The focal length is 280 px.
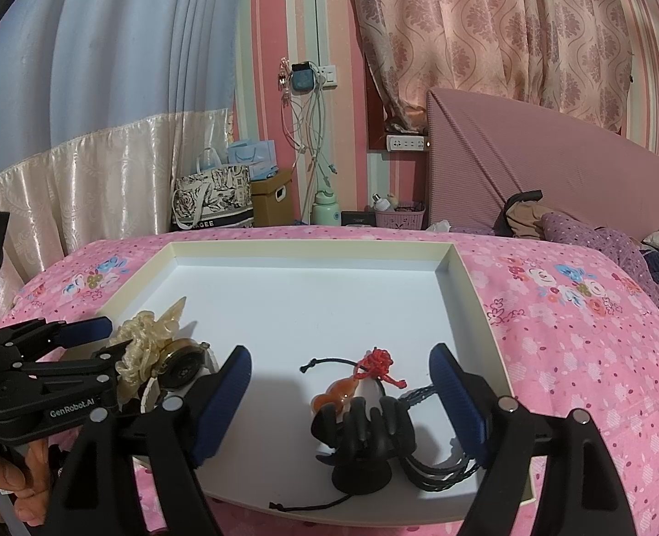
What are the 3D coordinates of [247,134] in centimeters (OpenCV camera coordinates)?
(-34.8, -55.9, 105.5)

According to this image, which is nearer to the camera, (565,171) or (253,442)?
(253,442)

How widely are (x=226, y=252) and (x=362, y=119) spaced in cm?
89.8

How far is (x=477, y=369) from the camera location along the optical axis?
0.165 metres

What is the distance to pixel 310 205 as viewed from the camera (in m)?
1.176

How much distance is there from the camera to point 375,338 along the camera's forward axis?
0.208 metres

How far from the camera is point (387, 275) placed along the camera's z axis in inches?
10.91

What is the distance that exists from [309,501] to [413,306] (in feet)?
0.576

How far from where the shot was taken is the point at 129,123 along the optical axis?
1.626 ft

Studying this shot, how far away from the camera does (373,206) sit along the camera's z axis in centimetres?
107.9

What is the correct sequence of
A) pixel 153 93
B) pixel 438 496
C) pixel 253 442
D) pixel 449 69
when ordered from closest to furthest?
pixel 438 496, pixel 253 442, pixel 153 93, pixel 449 69

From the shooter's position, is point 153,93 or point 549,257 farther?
point 153,93

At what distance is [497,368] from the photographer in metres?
0.140

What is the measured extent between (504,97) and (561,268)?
932mm

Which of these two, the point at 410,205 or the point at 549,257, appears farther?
the point at 410,205

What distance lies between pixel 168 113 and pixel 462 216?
3.324 feet

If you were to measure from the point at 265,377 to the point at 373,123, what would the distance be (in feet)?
3.382

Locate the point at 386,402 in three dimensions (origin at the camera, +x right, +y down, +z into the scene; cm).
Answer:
(2.6, 6.2, 11.8)

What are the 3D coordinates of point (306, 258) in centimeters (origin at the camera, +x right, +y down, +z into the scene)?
(-2.4, -1.0, 29.1)

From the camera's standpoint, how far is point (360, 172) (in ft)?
3.532

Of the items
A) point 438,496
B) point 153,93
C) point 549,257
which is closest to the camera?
point 438,496

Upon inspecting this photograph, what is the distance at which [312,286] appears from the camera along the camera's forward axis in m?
0.271

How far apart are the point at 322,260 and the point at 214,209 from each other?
23.12 inches
